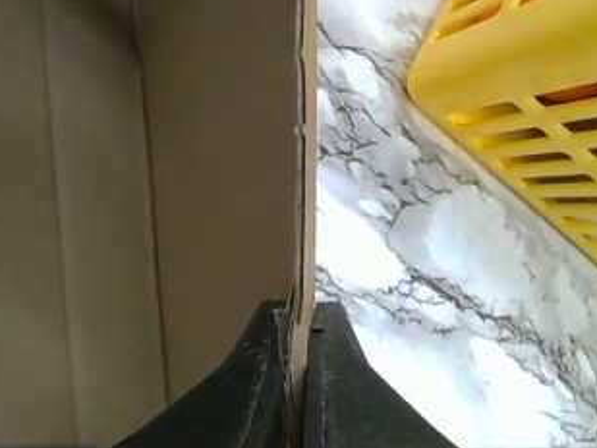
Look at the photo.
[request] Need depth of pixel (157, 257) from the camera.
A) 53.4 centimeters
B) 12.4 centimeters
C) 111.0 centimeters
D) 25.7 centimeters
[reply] D
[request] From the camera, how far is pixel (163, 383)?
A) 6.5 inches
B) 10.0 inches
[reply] B
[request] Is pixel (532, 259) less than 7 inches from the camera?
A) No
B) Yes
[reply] A
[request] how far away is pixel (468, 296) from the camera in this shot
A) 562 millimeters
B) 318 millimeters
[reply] B
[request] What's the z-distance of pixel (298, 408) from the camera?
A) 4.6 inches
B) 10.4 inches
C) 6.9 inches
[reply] A
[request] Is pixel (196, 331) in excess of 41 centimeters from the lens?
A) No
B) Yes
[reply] A
